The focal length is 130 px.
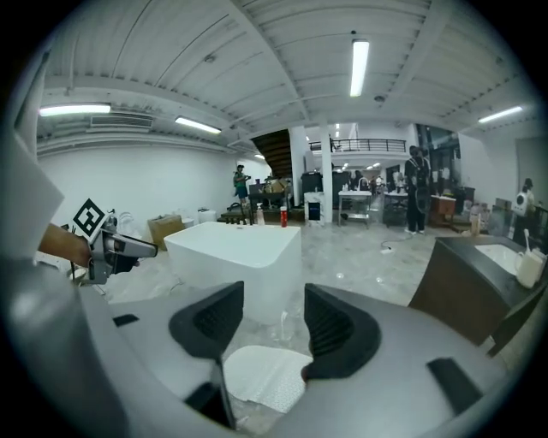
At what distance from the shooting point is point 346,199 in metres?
3.106

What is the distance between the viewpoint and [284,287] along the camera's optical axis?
929 mm

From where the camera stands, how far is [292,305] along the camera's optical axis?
100.6cm

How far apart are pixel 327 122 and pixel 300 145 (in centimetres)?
148.7

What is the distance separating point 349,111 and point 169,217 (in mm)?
4831

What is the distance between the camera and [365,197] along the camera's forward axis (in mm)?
2454

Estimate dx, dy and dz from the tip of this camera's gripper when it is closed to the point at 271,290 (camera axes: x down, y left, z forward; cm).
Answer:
(38.6, 2.4, 65.0)

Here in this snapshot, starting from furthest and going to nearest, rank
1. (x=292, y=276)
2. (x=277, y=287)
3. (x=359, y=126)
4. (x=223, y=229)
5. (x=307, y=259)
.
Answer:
(x=359, y=126), (x=307, y=259), (x=223, y=229), (x=292, y=276), (x=277, y=287)

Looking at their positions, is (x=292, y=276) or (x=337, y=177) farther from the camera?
(x=337, y=177)

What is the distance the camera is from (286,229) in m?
1.259

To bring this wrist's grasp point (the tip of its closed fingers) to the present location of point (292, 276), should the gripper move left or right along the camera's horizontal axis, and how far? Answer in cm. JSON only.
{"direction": "right", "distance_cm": 14.6}

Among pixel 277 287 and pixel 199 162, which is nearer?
pixel 277 287

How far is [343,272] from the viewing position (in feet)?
4.413

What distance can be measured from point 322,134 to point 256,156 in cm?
373.9

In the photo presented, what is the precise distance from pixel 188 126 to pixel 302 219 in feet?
12.906

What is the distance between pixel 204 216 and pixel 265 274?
3490mm

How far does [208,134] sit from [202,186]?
159.7 cm

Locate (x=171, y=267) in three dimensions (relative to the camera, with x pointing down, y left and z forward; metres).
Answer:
(0.729, 1.648, 1.633)

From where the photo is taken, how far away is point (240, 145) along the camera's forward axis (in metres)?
4.198

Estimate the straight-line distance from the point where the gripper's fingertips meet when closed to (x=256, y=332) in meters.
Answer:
1.038

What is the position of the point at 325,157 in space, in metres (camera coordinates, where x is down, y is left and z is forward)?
(-1.549, -1.202, 2.867)

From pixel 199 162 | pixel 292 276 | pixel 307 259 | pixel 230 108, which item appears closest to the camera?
pixel 292 276

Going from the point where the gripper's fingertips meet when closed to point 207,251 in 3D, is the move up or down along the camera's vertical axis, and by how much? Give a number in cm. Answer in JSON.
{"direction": "down", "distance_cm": 18.2}

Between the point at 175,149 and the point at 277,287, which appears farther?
the point at 175,149

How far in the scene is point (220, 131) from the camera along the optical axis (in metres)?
2.624

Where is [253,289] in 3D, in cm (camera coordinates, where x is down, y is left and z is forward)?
(43.2, 14.3, 74.9)

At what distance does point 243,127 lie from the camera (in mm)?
3006
